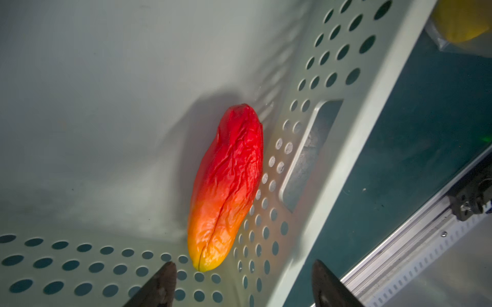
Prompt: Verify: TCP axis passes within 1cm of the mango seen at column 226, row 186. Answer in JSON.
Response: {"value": false}

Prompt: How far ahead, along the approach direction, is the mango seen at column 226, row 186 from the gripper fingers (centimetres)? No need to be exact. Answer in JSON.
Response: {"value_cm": 4}

